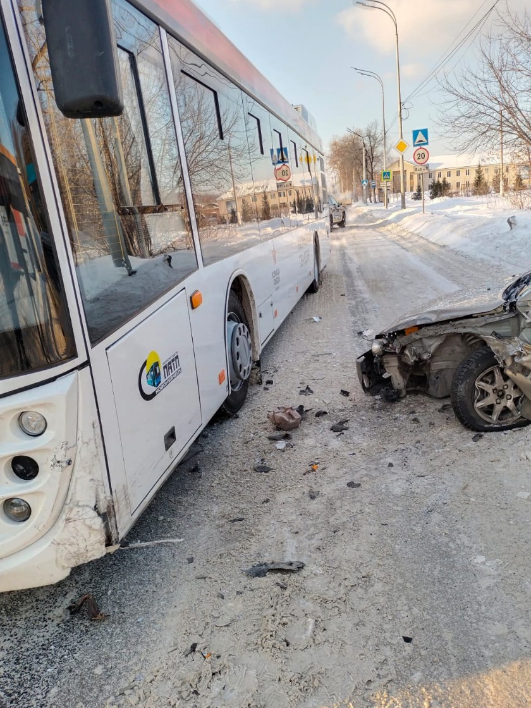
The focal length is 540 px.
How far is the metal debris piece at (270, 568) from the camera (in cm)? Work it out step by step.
Endpoints: (245, 572), (304, 563)
Real size ≈ 35.6 cm
Size in pixels = √((304 − 245)² + (572 − 563)²) = 60 px
Depth = focal length × real size / size in pixels = 540 × 35.6 / 60 = 320.4 cm
